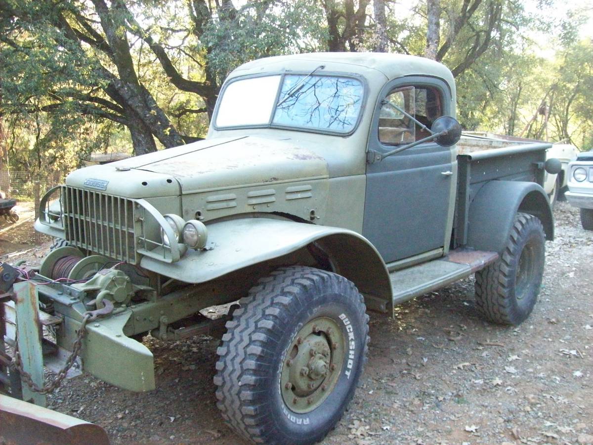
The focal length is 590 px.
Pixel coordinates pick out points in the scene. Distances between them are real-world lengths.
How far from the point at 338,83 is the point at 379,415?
7.07 feet

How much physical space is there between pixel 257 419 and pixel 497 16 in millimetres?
14226

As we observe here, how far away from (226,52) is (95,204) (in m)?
7.72

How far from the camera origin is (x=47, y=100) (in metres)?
10.6

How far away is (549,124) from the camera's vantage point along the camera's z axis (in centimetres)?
2917

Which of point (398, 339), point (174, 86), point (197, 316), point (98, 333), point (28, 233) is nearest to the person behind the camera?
point (98, 333)

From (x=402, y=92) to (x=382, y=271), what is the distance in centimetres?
138

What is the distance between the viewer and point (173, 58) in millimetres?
13008

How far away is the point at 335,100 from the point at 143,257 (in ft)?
5.74

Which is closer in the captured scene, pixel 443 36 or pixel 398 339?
pixel 398 339

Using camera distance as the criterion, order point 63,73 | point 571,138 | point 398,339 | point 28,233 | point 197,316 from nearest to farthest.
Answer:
point 197,316 → point 398,339 → point 63,73 → point 28,233 → point 571,138

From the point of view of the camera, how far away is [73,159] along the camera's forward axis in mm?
13711

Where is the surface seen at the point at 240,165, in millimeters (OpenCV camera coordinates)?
(-315, -321, 3342)

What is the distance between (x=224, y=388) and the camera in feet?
9.22

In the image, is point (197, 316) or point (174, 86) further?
point (174, 86)

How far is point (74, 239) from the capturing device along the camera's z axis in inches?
136

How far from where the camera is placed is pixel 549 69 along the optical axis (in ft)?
85.1

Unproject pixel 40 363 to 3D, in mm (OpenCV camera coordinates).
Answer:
(-1172, 644, 2701)

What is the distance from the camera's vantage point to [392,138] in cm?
406

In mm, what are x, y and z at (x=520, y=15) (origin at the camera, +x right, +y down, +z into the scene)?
(5476, -5064, 14430)

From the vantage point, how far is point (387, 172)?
3963mm

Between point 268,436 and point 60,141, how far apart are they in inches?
384

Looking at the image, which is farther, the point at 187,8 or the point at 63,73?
the point at 187,8
